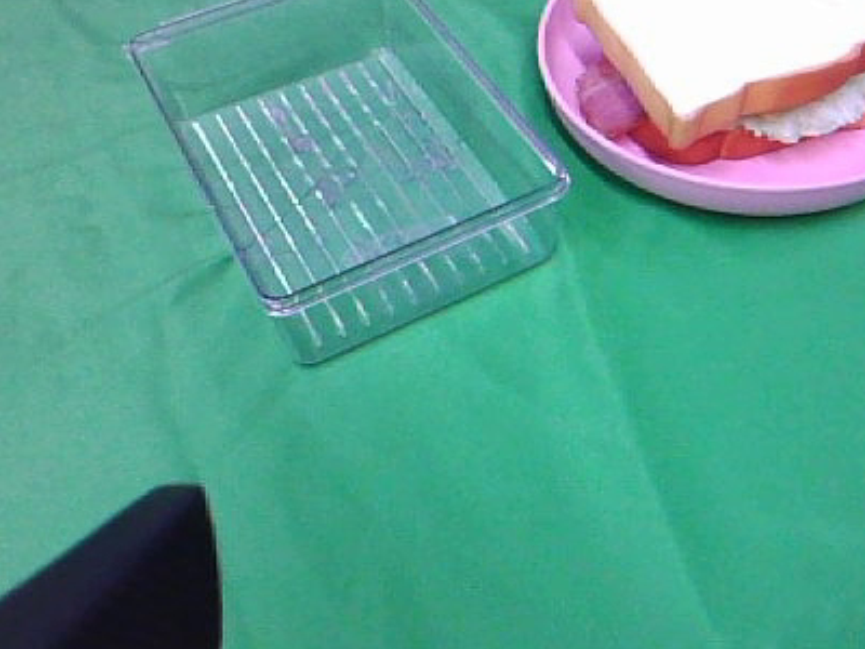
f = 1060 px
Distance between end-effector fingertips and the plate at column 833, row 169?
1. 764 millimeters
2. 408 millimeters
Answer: 2.
